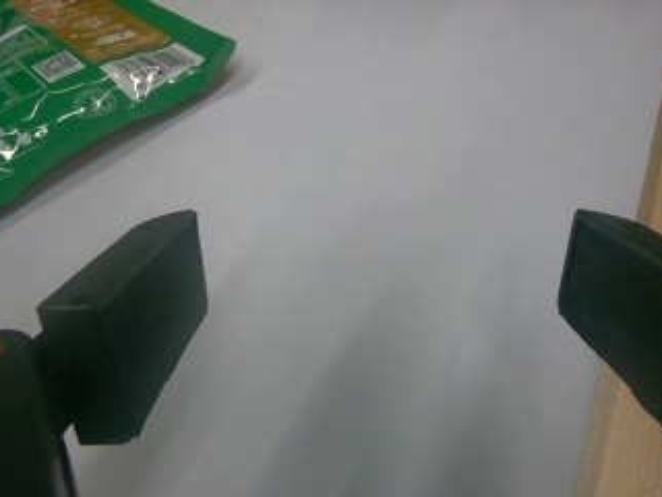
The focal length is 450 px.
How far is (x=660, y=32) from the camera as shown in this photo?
217 mm

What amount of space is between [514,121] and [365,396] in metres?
0.133

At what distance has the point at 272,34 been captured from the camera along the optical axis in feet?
0.812

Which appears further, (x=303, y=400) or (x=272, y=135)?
(x=272, y=135)

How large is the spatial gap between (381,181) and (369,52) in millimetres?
92

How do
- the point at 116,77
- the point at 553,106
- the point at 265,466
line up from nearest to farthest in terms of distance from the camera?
the point at 265,466
the point at 553,106
the point at 116,77

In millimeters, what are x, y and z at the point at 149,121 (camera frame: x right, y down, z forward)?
(-83, -59, 211)

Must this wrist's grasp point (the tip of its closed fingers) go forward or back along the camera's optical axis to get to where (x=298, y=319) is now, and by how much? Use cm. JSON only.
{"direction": "forward", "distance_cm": 3.4}

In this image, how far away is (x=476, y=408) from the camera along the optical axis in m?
0.120

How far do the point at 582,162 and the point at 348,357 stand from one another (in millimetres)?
119

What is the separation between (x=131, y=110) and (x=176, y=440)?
0.487 ft

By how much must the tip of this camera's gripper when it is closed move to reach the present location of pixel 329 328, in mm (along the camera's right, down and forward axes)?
(-10, 29, 31)

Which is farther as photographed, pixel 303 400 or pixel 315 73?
pixel 315 73

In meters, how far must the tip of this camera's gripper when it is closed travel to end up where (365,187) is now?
0.068

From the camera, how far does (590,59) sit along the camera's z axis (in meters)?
0.209

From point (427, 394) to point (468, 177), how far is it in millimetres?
87

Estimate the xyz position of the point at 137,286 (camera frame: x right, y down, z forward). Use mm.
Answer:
(-32, 6, 76)

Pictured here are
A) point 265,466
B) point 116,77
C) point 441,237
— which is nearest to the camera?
point 265,466

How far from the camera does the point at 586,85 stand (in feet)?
0.647

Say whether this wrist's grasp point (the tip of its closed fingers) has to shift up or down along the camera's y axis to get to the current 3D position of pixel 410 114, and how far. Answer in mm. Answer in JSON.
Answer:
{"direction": "up", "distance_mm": 54}

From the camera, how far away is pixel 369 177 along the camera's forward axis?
0.176 m

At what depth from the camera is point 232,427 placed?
12.4 cm

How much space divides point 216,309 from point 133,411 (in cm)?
7.4

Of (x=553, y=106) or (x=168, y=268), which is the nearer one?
(x=168, y=268)

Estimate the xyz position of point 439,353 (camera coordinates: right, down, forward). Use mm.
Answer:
(32, 31, 130)

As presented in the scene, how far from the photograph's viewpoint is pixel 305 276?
151 mm

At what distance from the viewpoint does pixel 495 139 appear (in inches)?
7.15
